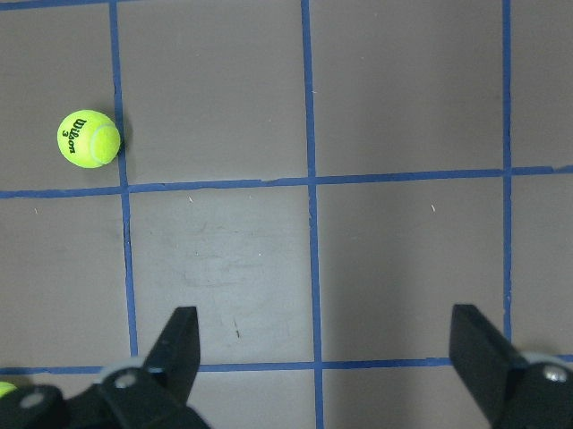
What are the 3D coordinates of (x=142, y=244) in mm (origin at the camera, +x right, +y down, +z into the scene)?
(-188, 39, 528)

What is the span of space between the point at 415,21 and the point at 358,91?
0.376 ft

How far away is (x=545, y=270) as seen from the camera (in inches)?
20.25

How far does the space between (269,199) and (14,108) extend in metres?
0.35

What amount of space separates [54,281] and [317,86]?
418 millimetres

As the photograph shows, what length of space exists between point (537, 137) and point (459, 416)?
1.196 ft

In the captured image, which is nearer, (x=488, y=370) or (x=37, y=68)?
(x=488, y=370)

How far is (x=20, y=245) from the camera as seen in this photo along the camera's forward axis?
0.53m

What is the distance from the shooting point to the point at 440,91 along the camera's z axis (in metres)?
0.53

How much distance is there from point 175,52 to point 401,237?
0.37 m

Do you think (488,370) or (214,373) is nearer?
(488,370)

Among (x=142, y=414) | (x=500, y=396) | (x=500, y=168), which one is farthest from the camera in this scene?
(x=500, y=168)

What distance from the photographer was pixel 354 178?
51.6 centimetres

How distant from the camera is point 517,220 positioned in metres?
0.52

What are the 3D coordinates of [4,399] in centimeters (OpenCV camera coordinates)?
(-6.6, 4.3, 9.6)

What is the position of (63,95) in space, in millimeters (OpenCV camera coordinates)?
(-289, -151, 525)

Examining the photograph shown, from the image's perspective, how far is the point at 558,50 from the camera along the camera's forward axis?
52.1cm

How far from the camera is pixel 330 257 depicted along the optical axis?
0.52 m

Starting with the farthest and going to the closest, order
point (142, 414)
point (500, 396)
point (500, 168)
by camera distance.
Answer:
point (500, 168), point (500, 396), point (142, 414)

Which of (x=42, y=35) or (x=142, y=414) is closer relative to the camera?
(x=142, y=414)

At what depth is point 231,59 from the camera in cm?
51.8

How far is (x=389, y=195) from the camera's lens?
51.6cm

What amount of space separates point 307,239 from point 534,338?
307 mm
